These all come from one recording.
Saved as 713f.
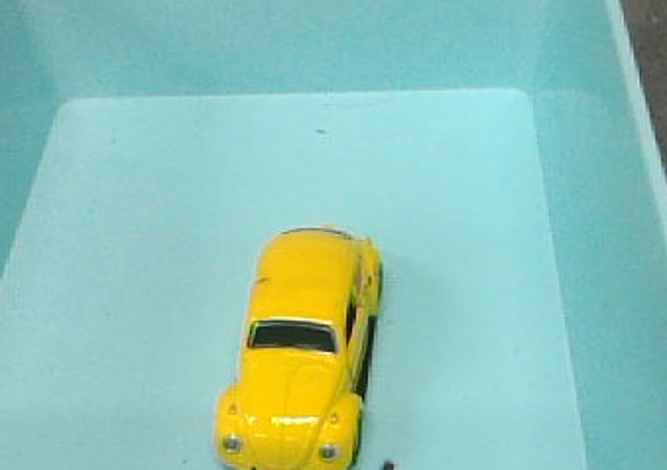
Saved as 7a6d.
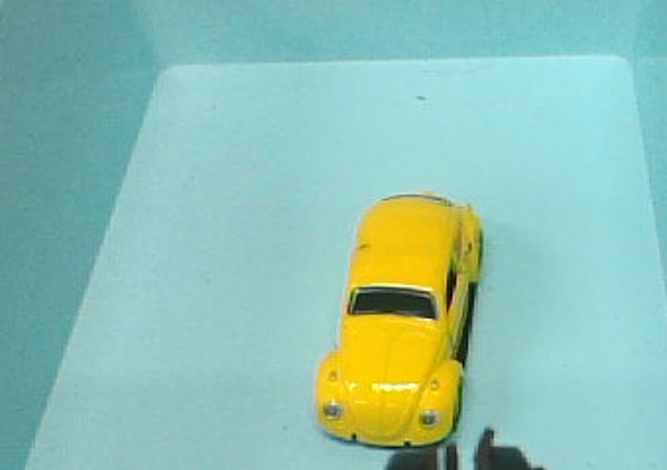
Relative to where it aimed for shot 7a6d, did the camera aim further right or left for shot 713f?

Right.

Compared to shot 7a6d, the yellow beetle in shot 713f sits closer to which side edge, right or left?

Left.

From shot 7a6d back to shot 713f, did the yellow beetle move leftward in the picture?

Yes.

